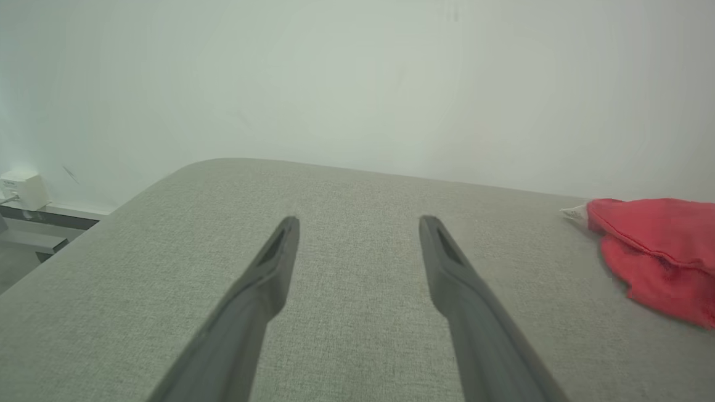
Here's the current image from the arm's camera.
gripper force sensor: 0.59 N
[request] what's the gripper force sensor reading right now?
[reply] 0.59 N
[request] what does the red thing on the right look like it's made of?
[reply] it looks like it's made of soft fabric.
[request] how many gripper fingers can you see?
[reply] two fingers
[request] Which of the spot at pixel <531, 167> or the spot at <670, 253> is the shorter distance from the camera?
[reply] spot at <670, 253>
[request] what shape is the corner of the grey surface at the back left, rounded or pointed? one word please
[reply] rounded
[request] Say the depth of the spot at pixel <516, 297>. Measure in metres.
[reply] 0.252
